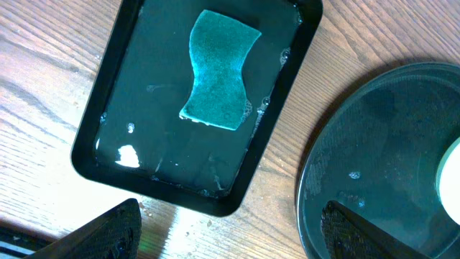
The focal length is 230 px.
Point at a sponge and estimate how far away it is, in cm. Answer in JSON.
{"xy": [224, 38], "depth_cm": 24.4}
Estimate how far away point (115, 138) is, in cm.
26.7
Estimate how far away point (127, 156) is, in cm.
27.4
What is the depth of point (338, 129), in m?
0.31
